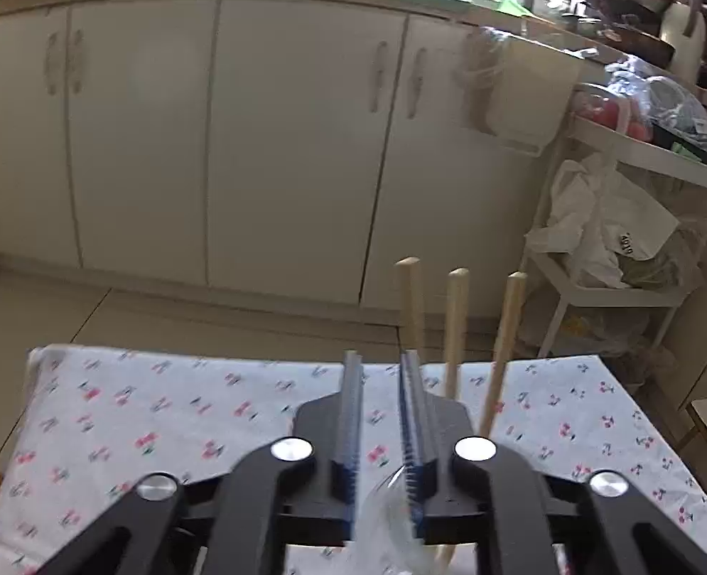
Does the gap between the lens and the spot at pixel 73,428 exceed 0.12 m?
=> Yes
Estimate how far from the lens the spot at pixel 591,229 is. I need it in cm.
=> Approximately 68 cm
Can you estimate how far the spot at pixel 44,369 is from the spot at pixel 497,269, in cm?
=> Approximately 92 cm
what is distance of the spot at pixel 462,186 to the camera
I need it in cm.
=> Approximately 89 cm
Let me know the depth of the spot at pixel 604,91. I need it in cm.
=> Approximately 61 cm
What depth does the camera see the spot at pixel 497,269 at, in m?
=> Approximately 0.99 m
